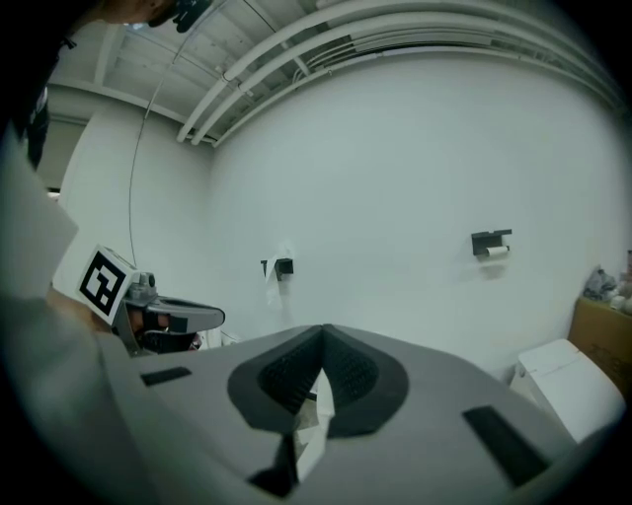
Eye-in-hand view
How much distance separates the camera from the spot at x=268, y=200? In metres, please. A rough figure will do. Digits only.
1.02

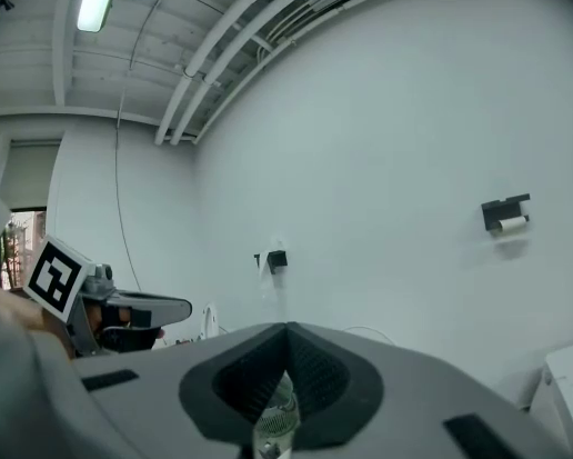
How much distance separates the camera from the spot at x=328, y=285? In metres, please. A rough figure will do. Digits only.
0.83

